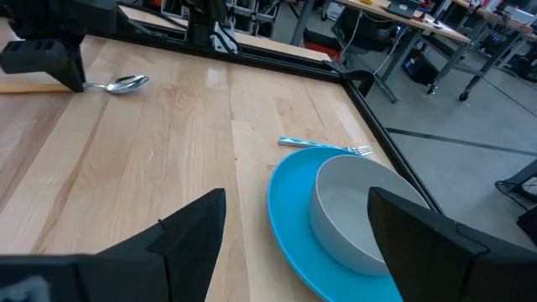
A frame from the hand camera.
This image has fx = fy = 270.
Of the plate located at (336, 283) and the fork, the fingertips are closer to the plate.
